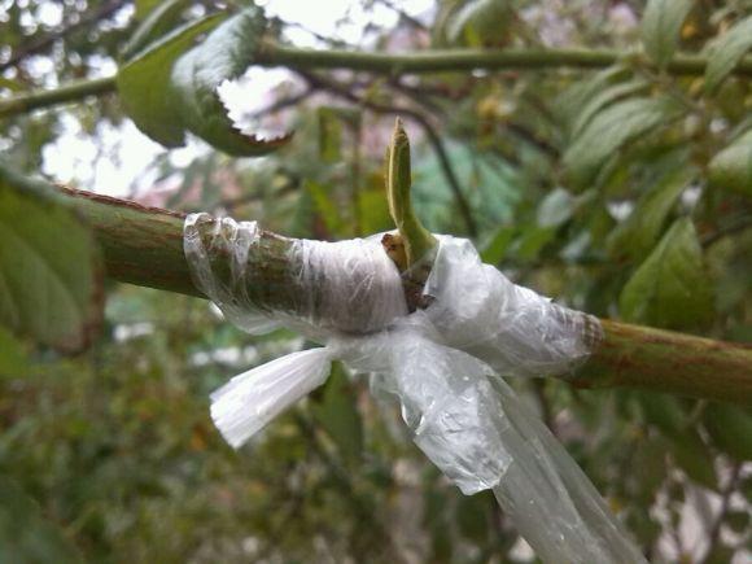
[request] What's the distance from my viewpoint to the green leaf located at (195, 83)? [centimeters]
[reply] 23.2 centimeters
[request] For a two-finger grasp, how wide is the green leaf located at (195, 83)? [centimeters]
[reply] 2.8 centimeters
